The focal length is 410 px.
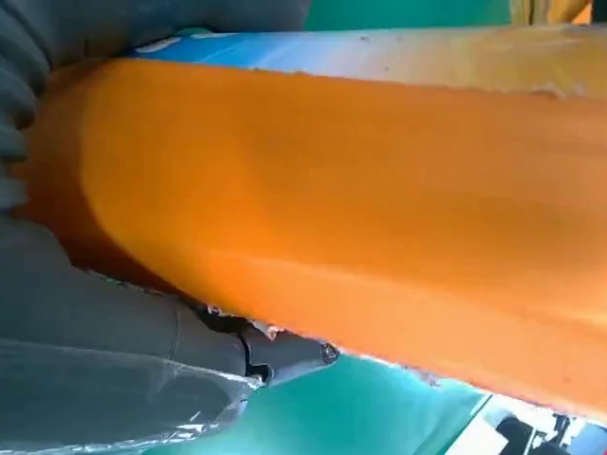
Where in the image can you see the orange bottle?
[396,208]

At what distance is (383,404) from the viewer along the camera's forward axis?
443 mm

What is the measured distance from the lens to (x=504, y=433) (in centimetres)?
74.6

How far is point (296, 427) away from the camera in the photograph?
0.35m

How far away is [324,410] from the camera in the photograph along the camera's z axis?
0.37m

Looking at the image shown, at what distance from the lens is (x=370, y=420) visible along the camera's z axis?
43.7cm

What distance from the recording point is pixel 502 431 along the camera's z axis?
748 millimetres
